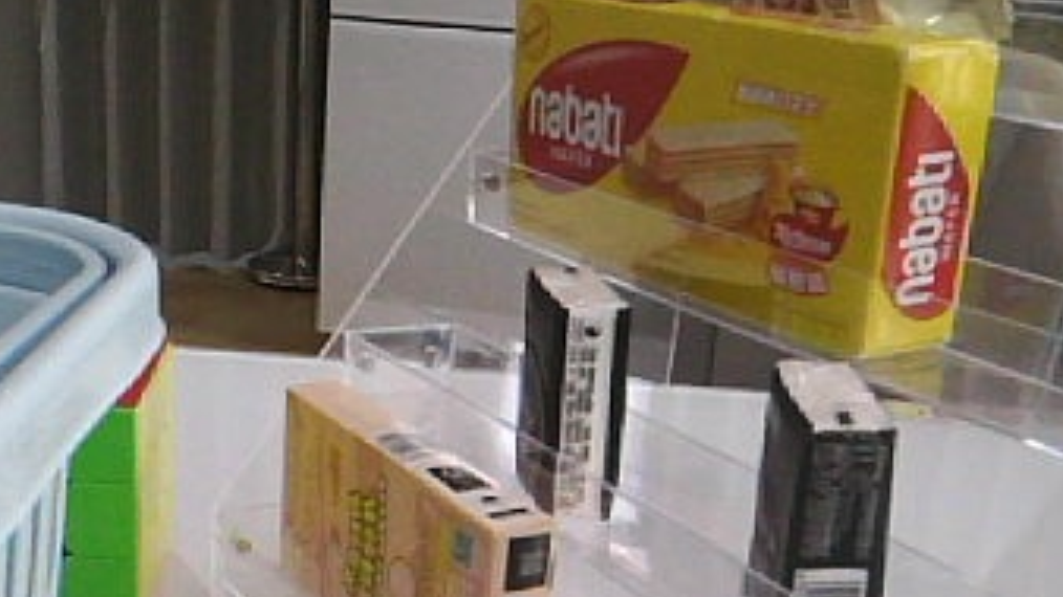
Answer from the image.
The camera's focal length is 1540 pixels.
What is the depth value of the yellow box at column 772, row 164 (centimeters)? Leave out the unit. 47.4
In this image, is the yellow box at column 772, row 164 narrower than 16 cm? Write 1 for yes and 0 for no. 1
